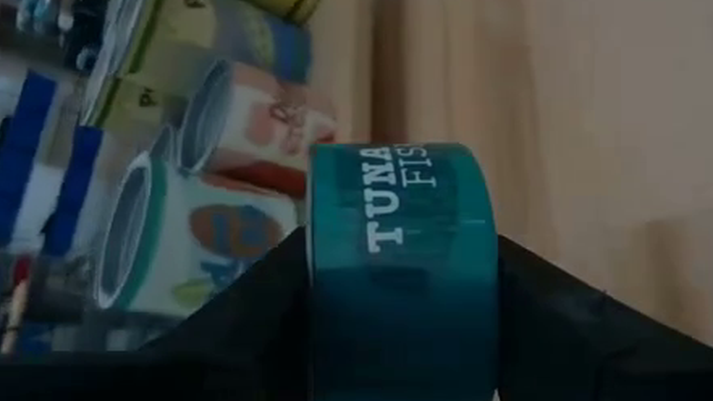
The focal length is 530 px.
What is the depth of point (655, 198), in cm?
17.5
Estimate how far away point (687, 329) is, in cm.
15.7
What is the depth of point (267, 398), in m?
0.06
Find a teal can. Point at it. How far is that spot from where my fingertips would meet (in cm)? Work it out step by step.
Where the fingertips would meet: pixel (407, 260), depth: about 11.0 cm
Teal can: pixel (405, 244), depth: about 8.7 cm
Ahead = object depth - fingertip depth = 8.7 - 11.0 = -2.3 cm
Right of the fingertips: about -0.3 cm
Down from the fingertips: about -0.6 cm
Straight-line distance = sqrt(ahead^2 + right^2 + down^2) = sqrt((-2.3)^2 + (-0.3)^2 + (-0.6)^2) = 2.4 cm
